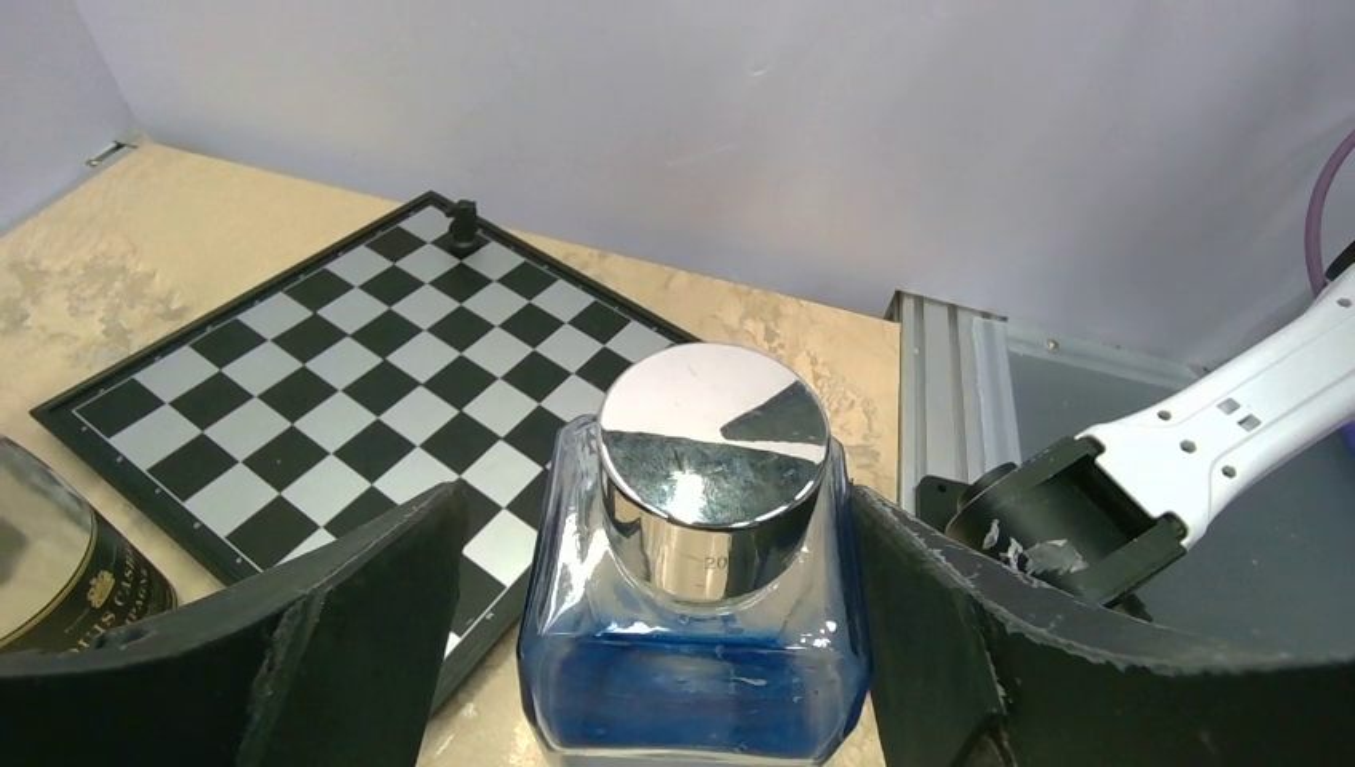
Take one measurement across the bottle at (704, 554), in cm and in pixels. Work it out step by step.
Physical size ≈ 5.7 cm
Edge pixels: (535, 556), (854, 553)
Size in pixels = √((854 − 535)² + (556 − 553)²) = 319 px
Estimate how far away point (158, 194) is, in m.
0.580
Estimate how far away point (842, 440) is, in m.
0.499
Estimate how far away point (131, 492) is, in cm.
38.3
